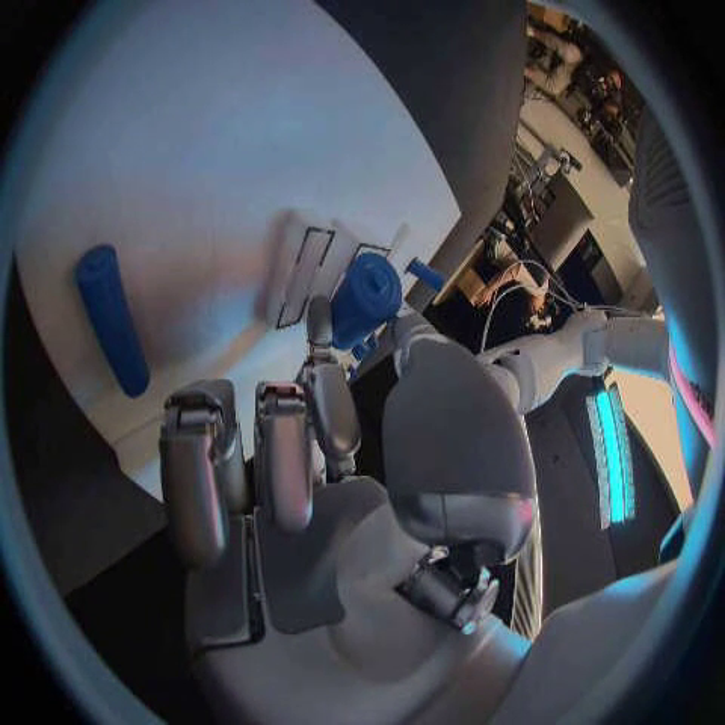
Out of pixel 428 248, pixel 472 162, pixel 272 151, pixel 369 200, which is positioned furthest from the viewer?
pixel 428 248

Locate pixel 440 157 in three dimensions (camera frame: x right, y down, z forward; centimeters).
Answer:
(6.8, -13.3, 12.6)

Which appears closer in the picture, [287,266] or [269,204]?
[269,204]

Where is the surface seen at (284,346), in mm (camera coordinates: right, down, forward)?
(-57, -10, 156)

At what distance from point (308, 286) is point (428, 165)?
0.394 ft

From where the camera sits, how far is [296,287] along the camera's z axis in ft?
0.344

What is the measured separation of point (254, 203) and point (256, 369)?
0.336 ft

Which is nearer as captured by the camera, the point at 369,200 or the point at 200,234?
the point at 200,234

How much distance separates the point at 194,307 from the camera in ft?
0.239

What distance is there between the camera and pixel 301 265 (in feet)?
0.309

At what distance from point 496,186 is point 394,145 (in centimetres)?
37.2

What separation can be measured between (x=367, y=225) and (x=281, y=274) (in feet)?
0.223

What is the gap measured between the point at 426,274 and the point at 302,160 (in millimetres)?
178

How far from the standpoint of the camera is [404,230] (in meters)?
0.169

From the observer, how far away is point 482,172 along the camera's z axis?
8.14 inches

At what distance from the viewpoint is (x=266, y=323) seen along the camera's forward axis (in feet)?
0.395

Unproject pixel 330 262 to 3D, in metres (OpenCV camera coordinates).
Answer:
(-0.015, -0.044, 0.107)

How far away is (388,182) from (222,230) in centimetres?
10.1

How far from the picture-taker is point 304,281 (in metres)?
0.105

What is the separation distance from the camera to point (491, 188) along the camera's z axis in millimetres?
279

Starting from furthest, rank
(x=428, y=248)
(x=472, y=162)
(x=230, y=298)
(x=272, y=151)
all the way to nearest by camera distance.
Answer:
1. (x=428, y=248)
2. (x=472, y=162)
3. (x=230, y=298)
4. (x=272, y=151)

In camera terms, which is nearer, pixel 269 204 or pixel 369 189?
pixel 269 204

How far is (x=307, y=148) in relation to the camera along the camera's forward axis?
0.212 ft
